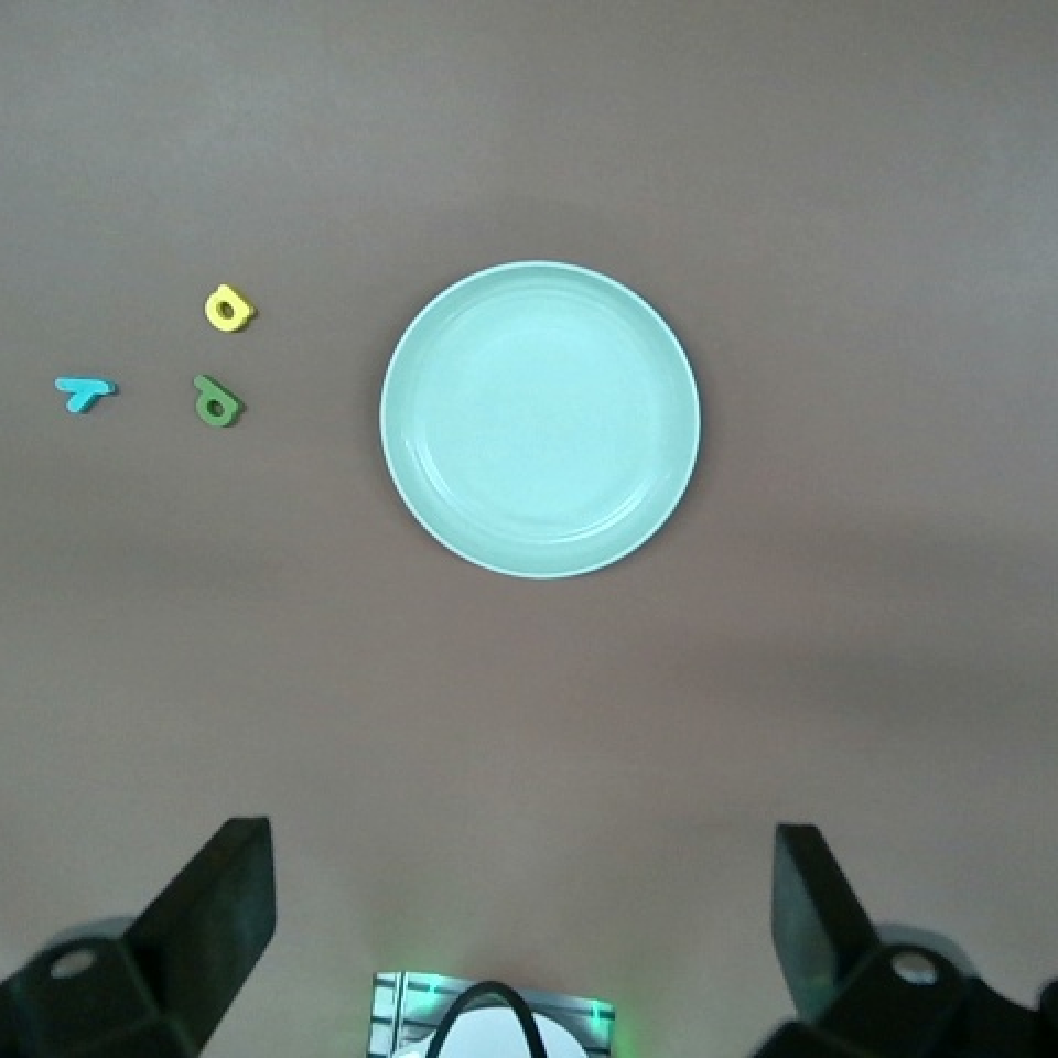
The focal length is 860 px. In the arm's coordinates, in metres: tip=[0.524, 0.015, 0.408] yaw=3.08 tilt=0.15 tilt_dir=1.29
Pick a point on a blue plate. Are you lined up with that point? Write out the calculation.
Blue plate: at (541, 397)
Going straight down, the gripper lands at: (584, 464)
Error right in the picture ≈ -0.027 m
Error up in the picture ≈ 0.043 m
Picture right, in the arm's axes = (cos(yaw), sin(yaw)) = (cos(3.08), sin(3.08)) = (-0.998, 0.062)
Picture up, in the arm's axes = (-sin(yaw), cos(yaw)) = (-0.062, -0.998)
Move = error right · picture right + error up · picture up = -0.027 · (-0.998, 0.062) + 0.043 · (-0.062, -0.998) = (0.024, -0.045) m
Goal = tip + move = (0.524, 0.015) + (0.024, -0.045) = (0.548, -0.030) m
Distance to move = √(0.024² + (-0.045)²) = 0.051 m
Lined up (within 0.02 m)? 0.051 ≥ 0.02, so no
